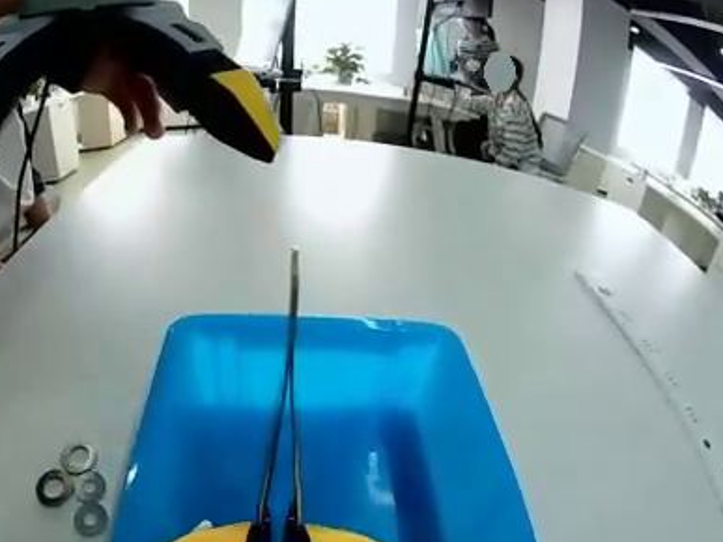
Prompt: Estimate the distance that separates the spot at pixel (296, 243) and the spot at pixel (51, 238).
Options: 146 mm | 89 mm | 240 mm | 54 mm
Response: 240 mm

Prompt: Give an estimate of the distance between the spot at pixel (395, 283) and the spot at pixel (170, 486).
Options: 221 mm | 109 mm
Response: 221 mm

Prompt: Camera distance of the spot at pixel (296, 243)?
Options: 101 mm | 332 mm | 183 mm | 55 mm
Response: 332 mm

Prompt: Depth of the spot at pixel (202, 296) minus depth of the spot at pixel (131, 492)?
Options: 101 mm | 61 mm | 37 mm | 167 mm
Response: 167 mm

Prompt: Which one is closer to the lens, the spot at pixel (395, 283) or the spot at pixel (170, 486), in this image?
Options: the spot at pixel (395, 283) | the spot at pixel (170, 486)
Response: the spot at pixel (170, 486)

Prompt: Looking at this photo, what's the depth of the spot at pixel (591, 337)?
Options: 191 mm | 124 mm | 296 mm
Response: 296 mm

